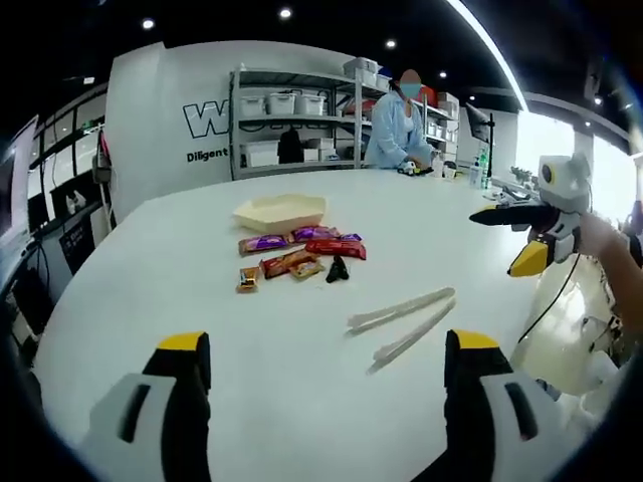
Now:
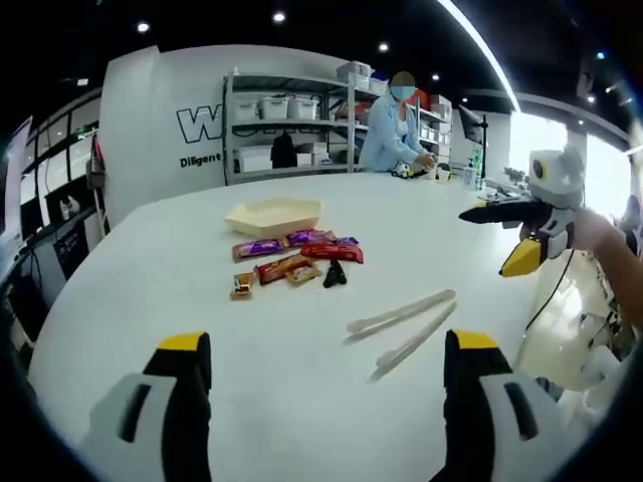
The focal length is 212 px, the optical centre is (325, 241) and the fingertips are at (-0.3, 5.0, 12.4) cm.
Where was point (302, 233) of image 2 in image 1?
[307, 229]
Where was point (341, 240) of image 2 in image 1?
[344, 236]
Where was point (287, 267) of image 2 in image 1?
[292, 262]
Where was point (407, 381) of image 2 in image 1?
[403, 374]
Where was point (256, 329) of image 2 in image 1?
[260, 322]
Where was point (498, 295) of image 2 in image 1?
[501, 294]
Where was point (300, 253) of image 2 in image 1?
[305, 249]
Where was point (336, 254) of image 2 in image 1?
[339, 250]
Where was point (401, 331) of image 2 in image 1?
[400, 326]
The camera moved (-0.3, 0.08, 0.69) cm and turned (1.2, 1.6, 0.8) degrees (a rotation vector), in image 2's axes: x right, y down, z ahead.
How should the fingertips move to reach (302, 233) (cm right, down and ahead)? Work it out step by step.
Same point in image 1: (307, 229)
Lens distortion: small
Corrected for the turn = (307, 229) rotated by (-1.2, -1.6, -0.8) degrees = (301, 234)
Shift in x = 301 - 302 = -1 px, too small to triangulate
Depth by eye ~ 36.1 cm
Right of the camera = (x - centre x) * depth / focal length = (302 - 325) * 36.1 / 212 = -3.9 cm
Down from the camera = (y - centre y) * depth / focal length = (233 - 241) * 36.1 / 212 = -1.4 cm
Offset = (right, down, depth) - fingertips = (-3.9, -1.4, 36.1) - (-0.3, 5.0, 12.4) = (-3.6, -6.4, 23.7) cm
Between the fingers? no
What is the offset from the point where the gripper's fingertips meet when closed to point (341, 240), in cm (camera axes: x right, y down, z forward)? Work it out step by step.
Same point in image 1: (344, 236)
Lens distortion: small
Corrected for the turn = (344, 236) rotated by (-1.2, -1.6, -0.8) degrees = (338, 240)
Shift in x = 338 - 341 = -3 px, too small to triangulate
Depth by eye ~ 35.5 cm
Right of the camera = (x - centre x) * depth / focal length = (341 - 325) * 35.5 / 212 = 2.7 cm
Down from the camera = (y - centre y) * depth / focal length = (240 - 241) * 35.5 / 212 = -0.2 cm
Offset = (right, down, depth) - fingertips = (2.7, -0.2, 35.5) - (-0.3, 5.0, 12.4) = (3.0, -5.2, 23.1) cm
Between the fingers? no
